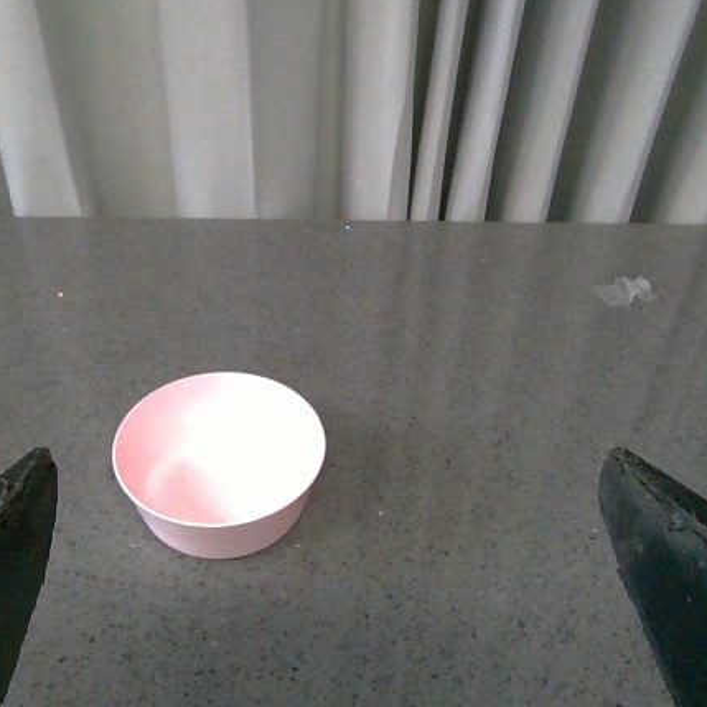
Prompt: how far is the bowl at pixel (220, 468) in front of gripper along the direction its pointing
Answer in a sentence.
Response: Ignoring sideways offset, the bowl at pixel (220, 468) is ahead of the fingertips along the tool axis by 9.1 in.

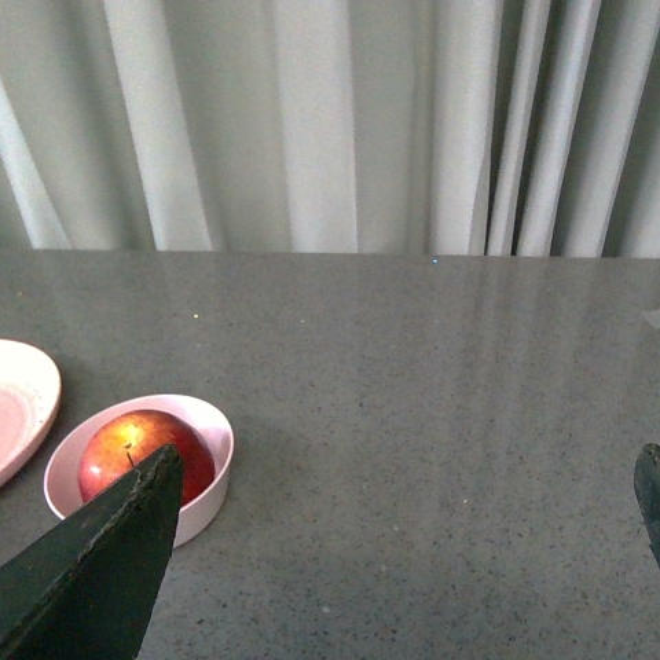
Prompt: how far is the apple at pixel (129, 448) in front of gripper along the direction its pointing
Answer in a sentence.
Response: Ignoring sideways offset, the apple at pixel (129, 448) is ahead of the fingertips along the tool axis by 6.6 in.

